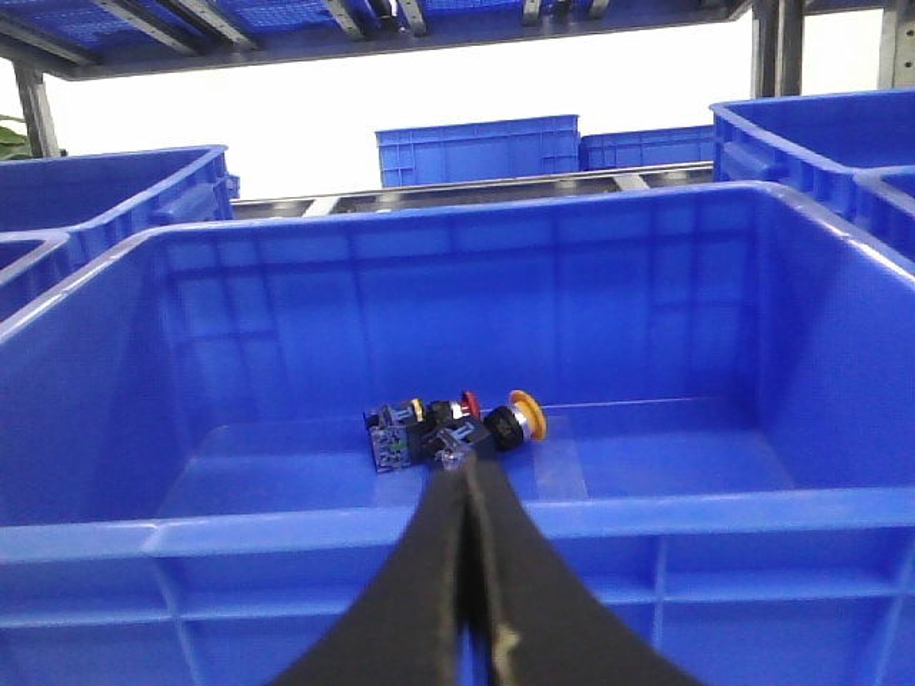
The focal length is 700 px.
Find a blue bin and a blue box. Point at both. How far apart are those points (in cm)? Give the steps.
Blue bin: pixel (538, 146), depth: about 152.3 cm
Blue box: pixel (691, 143), depth: about 185.7 cm
Offset in the image plane: about 45.0 cm
Depth offset = 185.7 - 152.3 = 33.4 cm
Distance = sqrt(offset in the image plane^2 + depth offset^2) = sqrt(45.0^2 + 33.4^2) = 56.0 cm
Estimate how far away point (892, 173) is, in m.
0.46
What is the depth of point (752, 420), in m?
0.49
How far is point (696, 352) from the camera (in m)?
0.51
